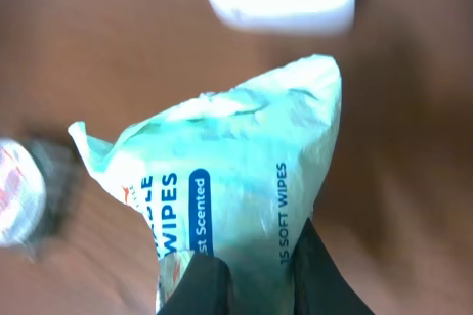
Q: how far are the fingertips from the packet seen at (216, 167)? 0.031 m
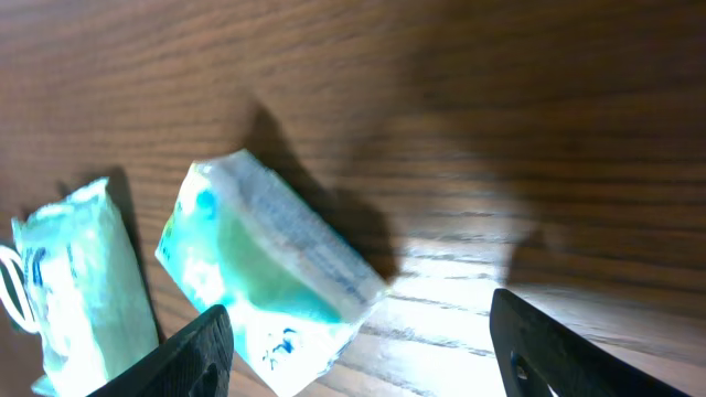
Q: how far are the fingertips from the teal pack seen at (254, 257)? 0.036 m
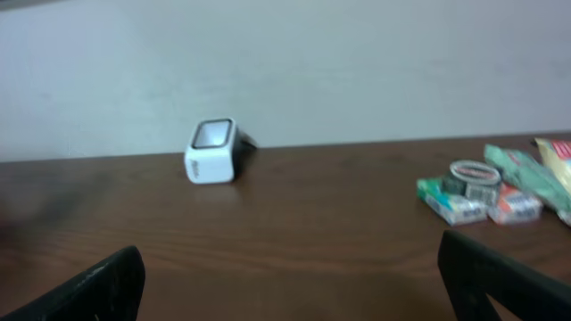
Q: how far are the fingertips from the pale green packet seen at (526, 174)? 0.420 m
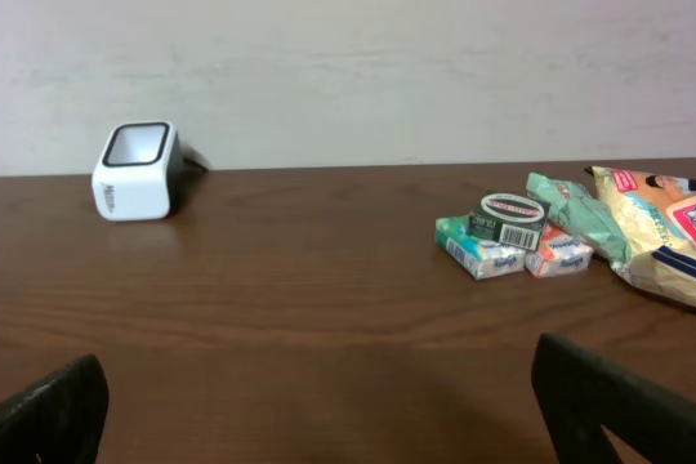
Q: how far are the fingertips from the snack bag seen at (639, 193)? 0.448 m
